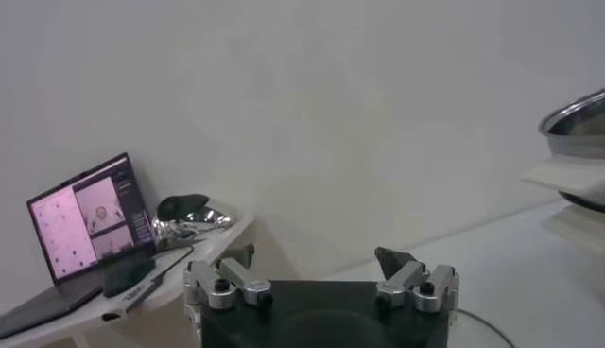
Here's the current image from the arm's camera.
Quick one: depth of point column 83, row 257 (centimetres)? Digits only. 86.0
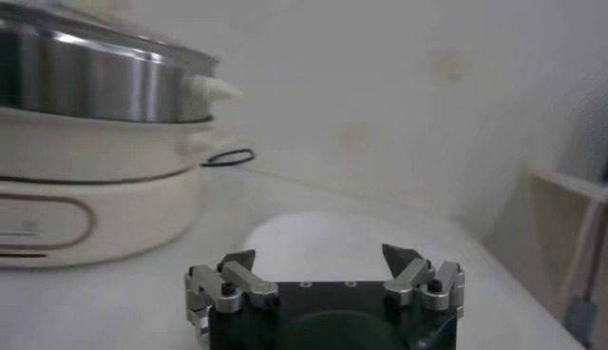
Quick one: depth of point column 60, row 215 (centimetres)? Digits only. 27.1
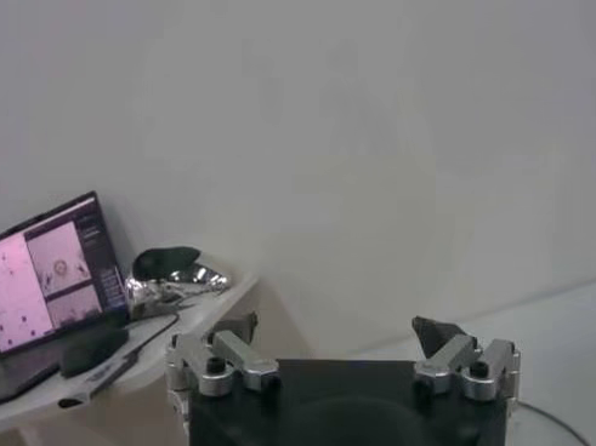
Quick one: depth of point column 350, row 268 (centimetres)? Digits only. 71.3
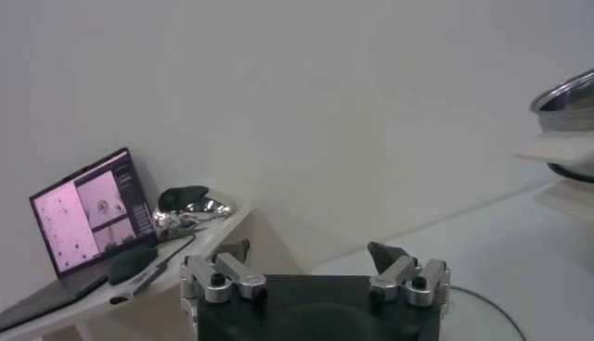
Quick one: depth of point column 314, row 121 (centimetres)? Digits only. 69.8
